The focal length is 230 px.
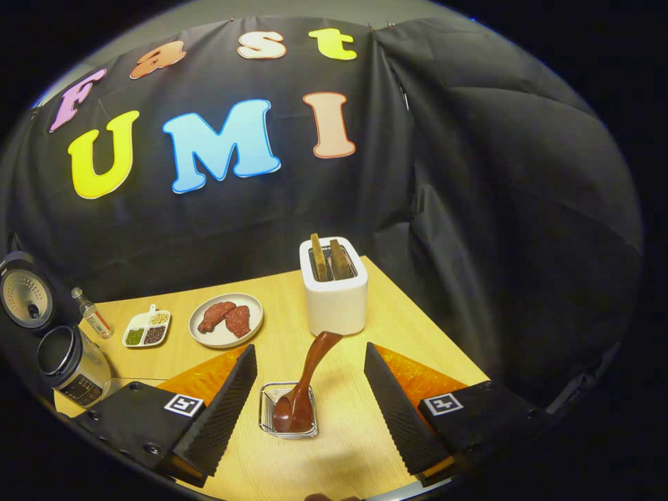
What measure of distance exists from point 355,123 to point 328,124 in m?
0.120

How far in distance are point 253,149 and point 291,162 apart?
133mm

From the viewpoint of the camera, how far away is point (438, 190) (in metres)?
0.759

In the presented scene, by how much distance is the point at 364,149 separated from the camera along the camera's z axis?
750 millimetres

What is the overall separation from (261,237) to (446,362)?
2.121ft

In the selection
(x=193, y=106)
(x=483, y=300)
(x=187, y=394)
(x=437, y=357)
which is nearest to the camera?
(x=187, y=394)

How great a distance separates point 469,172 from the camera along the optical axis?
2.011ft

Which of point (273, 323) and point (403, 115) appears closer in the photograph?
point (273, 323)

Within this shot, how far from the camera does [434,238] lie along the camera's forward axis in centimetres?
78.4

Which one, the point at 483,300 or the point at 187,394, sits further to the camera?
the point at 483,300

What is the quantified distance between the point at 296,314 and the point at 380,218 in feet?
1.789

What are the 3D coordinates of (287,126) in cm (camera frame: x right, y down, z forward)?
(-13.9, -46.0, 60.6)

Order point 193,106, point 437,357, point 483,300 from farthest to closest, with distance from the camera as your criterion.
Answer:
point 483,300 > point 193,106 > point 437,357

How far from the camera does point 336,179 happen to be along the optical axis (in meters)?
0.745

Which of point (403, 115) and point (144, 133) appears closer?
point (144, 133)

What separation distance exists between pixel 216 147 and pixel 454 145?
79.0 centimetres

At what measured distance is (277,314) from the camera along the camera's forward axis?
0.509 metres

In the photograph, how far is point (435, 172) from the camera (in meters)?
0.743

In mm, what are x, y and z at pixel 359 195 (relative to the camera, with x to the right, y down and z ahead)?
(98, -230, 804)

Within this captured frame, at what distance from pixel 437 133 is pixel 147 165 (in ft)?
3.265

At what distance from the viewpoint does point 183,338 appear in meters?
0.410

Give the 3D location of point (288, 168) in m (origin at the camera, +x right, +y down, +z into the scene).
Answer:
(-0.140, -0.301, 0.657)

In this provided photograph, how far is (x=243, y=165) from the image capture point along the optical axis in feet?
1.927
